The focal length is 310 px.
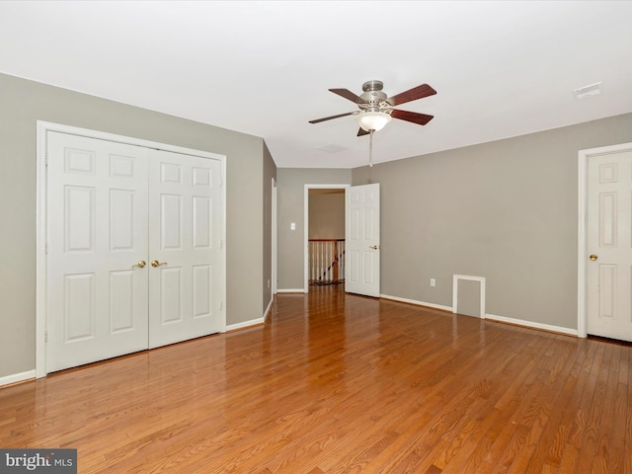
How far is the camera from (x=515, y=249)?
4293mm

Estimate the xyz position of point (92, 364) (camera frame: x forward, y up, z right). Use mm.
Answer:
(2973, -1220, -2134)

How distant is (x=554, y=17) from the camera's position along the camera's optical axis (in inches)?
74.3

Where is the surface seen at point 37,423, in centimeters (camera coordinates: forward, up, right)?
(207, -124, -185)

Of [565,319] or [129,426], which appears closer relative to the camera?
[129,426]

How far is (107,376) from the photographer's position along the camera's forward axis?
2750 mm

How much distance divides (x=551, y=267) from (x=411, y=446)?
335 cm

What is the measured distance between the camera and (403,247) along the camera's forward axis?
5.59m

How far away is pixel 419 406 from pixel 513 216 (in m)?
3.20

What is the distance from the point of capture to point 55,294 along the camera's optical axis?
280 centimetres

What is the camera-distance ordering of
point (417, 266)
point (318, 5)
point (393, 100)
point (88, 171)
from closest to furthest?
point (318, 5) → point (393, 100) → point (88, 171) → point (417, 266)

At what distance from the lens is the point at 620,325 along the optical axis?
141 inches

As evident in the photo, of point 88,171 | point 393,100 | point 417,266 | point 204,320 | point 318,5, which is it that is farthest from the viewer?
point 417,266

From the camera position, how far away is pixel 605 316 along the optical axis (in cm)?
367

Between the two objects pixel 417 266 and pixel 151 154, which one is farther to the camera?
pixel 417 266

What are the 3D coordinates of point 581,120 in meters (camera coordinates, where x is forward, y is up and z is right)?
(3.66, 1.36, 3.11)

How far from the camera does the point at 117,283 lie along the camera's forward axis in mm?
3137

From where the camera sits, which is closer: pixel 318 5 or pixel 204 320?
pixel 318 5

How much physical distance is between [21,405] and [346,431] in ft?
7.77

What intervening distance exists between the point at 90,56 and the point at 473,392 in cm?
392

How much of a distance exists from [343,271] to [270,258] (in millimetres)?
2920

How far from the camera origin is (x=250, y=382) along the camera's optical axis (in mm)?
2656

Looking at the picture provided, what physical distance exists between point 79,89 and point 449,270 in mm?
5152
